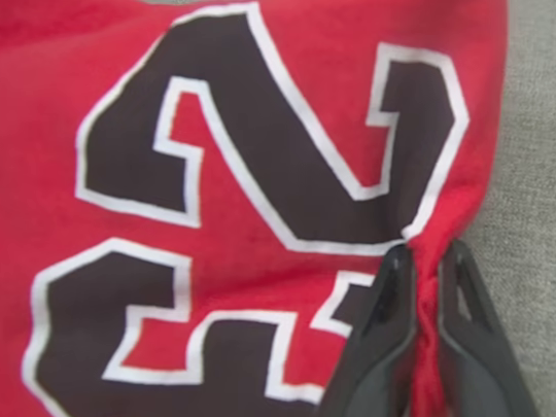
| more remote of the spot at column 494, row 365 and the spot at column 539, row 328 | spot at column 539, row 328 |
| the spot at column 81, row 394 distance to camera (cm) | 11.2 |
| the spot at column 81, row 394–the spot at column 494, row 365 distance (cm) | 8.3 |
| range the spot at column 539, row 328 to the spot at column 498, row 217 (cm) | 3.0 |
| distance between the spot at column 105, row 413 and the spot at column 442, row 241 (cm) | 7.3 |
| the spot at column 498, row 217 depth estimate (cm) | 11.7 |
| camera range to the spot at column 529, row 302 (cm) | 10.4 |
